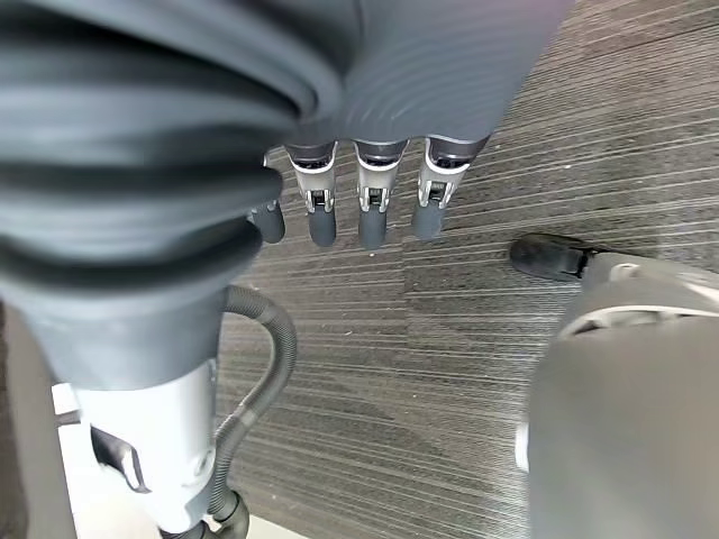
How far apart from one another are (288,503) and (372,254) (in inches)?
28.92

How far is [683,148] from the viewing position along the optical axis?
18.83 inches

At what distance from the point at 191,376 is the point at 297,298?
79.1 centimetres

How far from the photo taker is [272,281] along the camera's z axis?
0.889 meters

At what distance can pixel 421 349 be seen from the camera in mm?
718

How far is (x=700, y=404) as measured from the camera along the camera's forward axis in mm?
142

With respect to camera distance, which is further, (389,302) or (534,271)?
(389,302)

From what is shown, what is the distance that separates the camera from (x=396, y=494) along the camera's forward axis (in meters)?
0.803

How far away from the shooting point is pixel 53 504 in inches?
7.65

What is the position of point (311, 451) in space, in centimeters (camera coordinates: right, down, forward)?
(-8.2, 41.8, 91.0)

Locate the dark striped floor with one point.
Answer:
(451, 338)

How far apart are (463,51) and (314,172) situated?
67 mm

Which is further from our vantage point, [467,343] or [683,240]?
[467,343]

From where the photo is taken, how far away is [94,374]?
64mm

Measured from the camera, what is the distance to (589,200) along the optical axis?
0.541 meters

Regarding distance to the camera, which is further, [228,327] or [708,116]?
[228,327]

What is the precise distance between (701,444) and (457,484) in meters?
0.694

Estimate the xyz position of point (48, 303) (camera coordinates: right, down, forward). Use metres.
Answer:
(-0.046, 0.002, 0.055)
